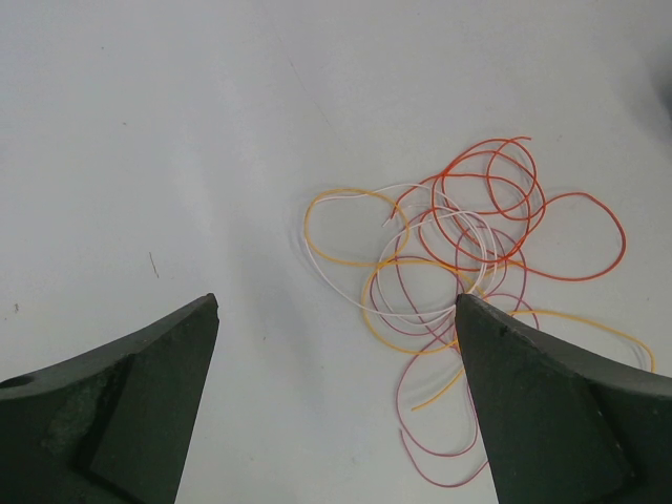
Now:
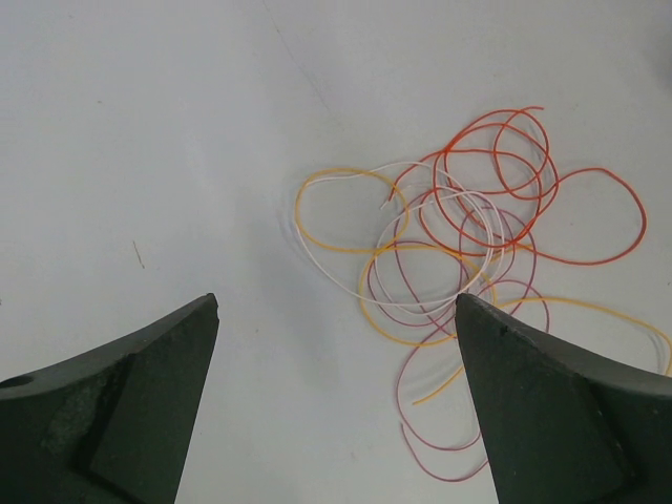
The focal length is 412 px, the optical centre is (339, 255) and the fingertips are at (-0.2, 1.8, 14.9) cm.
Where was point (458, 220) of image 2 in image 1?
[455, 237]
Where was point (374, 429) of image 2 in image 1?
[374, 435]
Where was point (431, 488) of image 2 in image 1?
[428, 494]
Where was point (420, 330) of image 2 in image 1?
[419, 339]
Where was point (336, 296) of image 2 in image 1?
[341, 307]
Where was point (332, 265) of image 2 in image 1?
[337, 277]
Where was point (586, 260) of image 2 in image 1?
[572, 277]
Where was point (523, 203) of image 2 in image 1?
[514, 223]
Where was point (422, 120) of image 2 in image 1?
[422, 146]
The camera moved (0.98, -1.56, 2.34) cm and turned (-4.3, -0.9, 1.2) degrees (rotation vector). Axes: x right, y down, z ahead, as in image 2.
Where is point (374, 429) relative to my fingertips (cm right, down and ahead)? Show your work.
In image 1: (374, 435)
Lens distortion: small
Without the rotation = (374, 435) rotated by (4.3, 0.9, -1.2) degrees = (383, 399)
Parallax in y = 399 - 429 = -30 px
Pixels from centre = 399 - 255 = 144 px
Depth = (focal length * move down - pixels from centre * move ahead) / parallax = (412 * (-1.56) - 144 * 2.34) / (-30) = (-642.72 - 336.96) / (-30) = -979.68 / (-30) = 32.7 cm
Right of the camera ≈ 2.8 cm
Down from the camera ≈ 14.0 cm
Offset = (right, down, depth) - fingertips = (2.8, 14.0, 32.7) - (-0.2, 1.8, 14.9) = (3.0, 12.2, 17.8) cm
Between the fingers? no
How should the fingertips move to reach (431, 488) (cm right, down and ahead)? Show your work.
In image 1: (428, 494)
Lens distortion: small
Without the rotation = (428, 494) rotated by (4.3, 0.9, -1.2) degrees = (436, 453)
Parallax in y = 453 - 488 = -35 px
Pixels from centre = 453 - 255 = 198 px
Depth = (focal length * move down - pixels from centre * move ahead) / parallax = (412 * (-1.56) - 198 * 2.34) / (-35) = (-642.72 - 463.32) / (-35) = -1106.04 / (-35) = 31.6 cm
Right of the camera ≈ 7.1 cm
Down from the camera ≈ 18.1 cm
Offset = (right, down, depth) - fingertips = (7.1, 18.1, 31.6) - (-0.2, 1.8, 14.9) = (7.3, 16.3, 16.7) cm
Between the fingers? no
